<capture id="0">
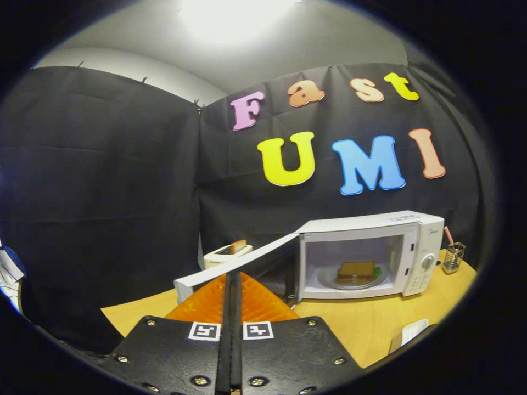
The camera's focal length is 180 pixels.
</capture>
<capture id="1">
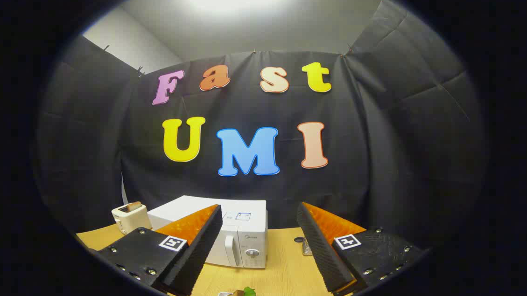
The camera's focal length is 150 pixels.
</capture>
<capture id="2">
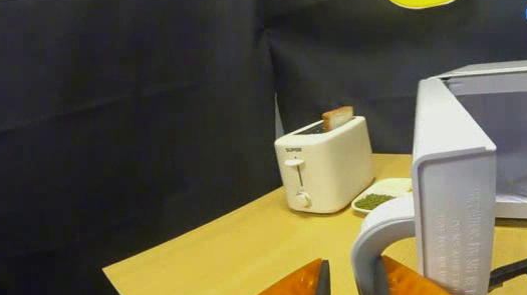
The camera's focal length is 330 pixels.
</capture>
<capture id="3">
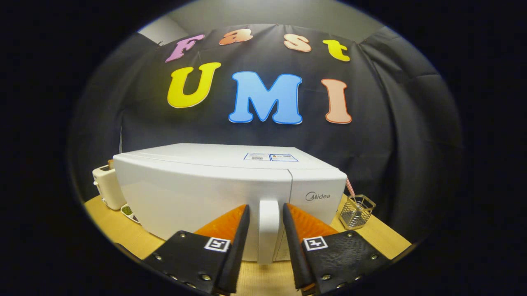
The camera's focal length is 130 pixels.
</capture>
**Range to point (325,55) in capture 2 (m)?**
approx. 1.000 m

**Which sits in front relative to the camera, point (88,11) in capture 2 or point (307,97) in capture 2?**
point (88,11) in capture 2

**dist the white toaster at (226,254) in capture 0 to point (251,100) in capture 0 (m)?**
approx. 1.100 m

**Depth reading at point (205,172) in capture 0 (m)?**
approx. 1.138 m

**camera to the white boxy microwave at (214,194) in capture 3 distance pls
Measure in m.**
approx. 0.134 m

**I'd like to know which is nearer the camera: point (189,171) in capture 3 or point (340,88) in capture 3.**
point (189,171) in capture 3

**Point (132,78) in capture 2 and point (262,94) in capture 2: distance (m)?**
approx. 0.458 m

